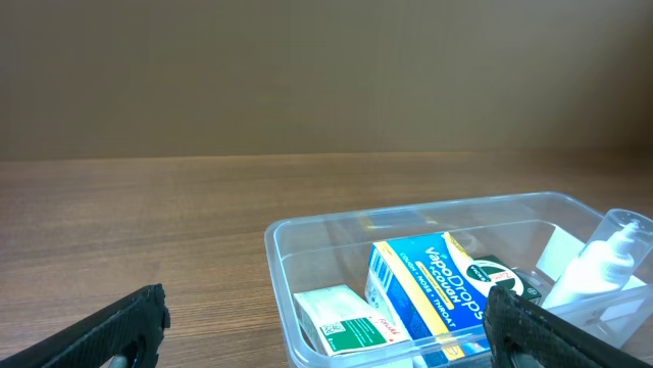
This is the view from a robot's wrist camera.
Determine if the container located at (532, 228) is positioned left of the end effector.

No

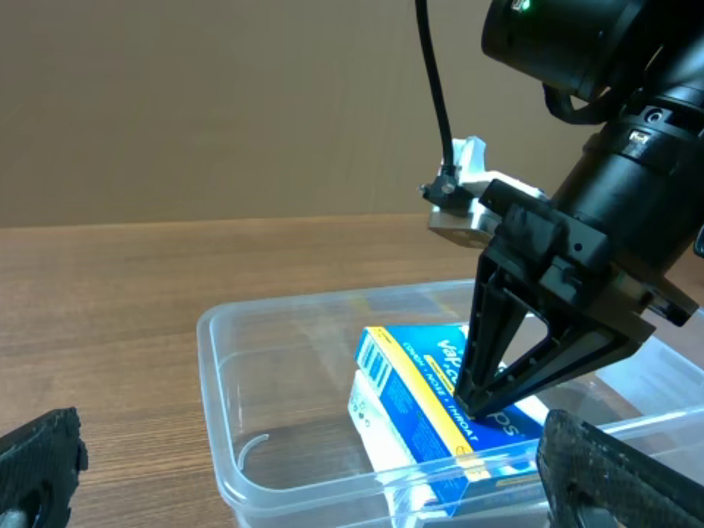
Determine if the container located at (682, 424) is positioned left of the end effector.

No

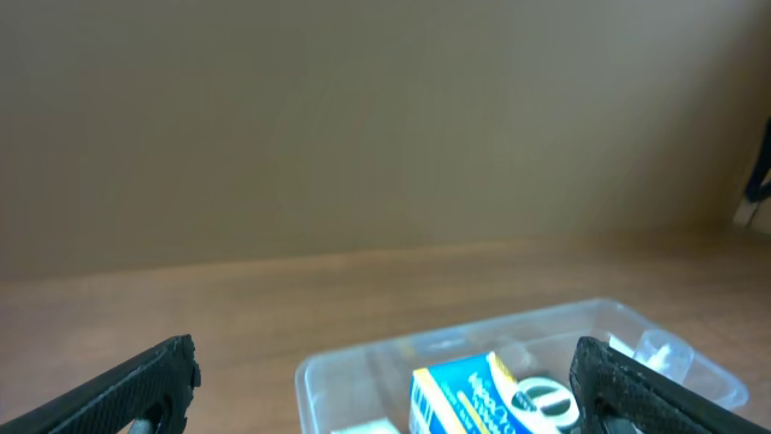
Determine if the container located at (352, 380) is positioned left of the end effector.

Yes

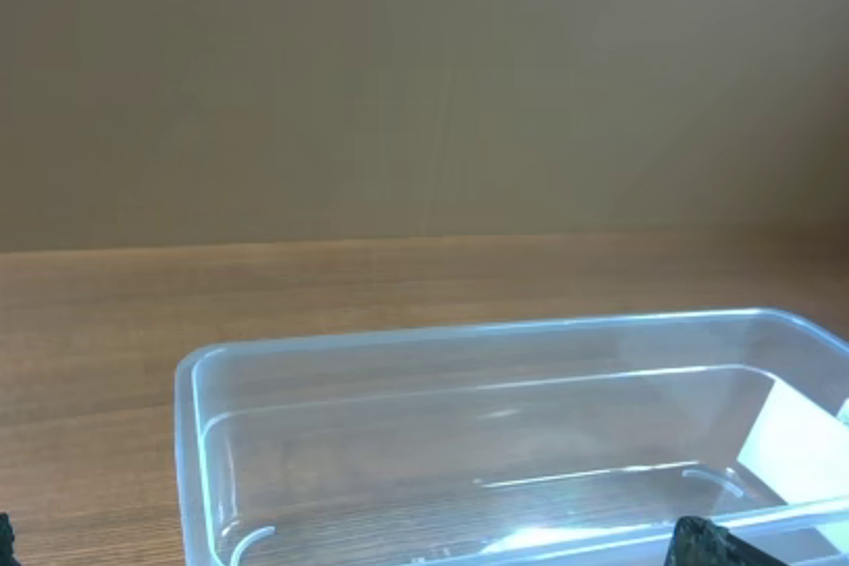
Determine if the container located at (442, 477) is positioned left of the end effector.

No

